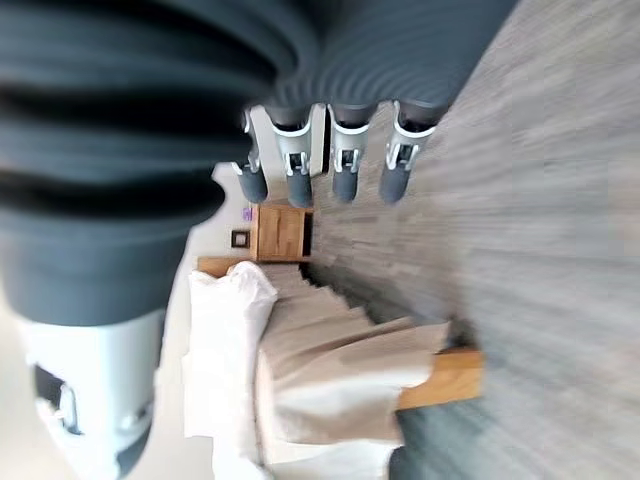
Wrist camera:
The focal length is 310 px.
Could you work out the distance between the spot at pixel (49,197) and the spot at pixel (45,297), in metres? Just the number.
0.026
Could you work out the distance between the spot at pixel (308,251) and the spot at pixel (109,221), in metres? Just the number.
1.640
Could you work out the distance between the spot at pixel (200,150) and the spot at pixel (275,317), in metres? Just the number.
0.855
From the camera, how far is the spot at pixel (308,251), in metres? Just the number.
1.699
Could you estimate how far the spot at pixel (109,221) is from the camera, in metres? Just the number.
0.061
